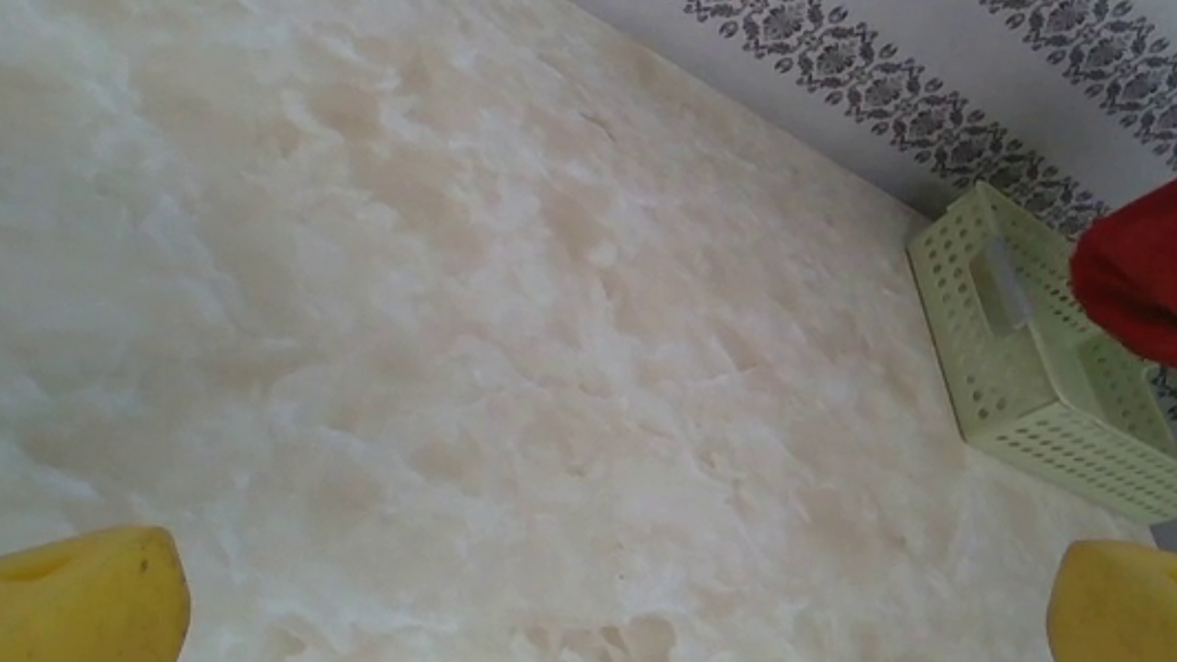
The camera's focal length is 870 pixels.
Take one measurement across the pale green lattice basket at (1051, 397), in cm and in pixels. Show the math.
True size ≈ 31.5 cm
Opposite edges: (922, 233), (1173, 517)
Size in the image = √((1173 − 922)² + (517 − 233)²) = 379 px
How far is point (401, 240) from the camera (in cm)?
39.4
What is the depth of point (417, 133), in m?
0.439
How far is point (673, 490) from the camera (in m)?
0.416
